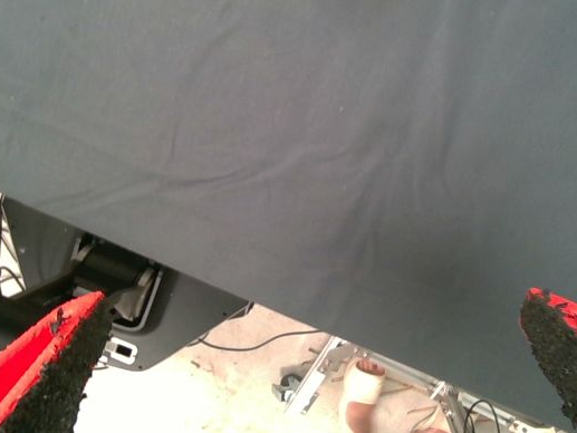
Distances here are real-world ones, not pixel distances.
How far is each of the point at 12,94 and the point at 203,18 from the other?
149 millimetres

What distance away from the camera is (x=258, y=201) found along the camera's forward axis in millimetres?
319

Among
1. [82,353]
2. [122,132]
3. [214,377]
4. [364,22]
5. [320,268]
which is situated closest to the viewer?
[82,353]

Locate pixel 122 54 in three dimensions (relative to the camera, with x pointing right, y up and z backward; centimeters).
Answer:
(-11.6, 11.3, -29.0)

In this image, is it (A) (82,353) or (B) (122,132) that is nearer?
(A) (82,353)

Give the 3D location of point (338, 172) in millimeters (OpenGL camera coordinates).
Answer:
(36, 32, -312)

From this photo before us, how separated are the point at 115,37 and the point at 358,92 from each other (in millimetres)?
173

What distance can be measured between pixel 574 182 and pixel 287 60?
0.224 metres

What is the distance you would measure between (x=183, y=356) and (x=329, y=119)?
45.64 inches

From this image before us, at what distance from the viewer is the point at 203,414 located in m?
1.338

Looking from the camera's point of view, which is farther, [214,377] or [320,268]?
[214,377]

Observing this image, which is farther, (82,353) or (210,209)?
(210,209)

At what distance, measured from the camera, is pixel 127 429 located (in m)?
1.349

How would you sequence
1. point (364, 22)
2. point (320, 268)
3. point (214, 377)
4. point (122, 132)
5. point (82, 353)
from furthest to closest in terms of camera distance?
point (214, 377) > point (320, 268) > point (122, 132) > point (364, 22) > point (82, 353)

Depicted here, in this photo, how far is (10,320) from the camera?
1.814 feet

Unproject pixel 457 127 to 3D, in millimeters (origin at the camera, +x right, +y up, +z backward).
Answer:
(119, 63, -301)

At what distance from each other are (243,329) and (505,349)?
98.6 cm

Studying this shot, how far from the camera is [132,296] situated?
0.888 metres

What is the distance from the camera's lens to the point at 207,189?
31.7 centimetres

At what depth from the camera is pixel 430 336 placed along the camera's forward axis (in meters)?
0.348

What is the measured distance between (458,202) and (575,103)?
103mm

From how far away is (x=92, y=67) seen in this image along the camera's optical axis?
0.292 meters

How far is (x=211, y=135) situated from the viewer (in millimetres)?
306
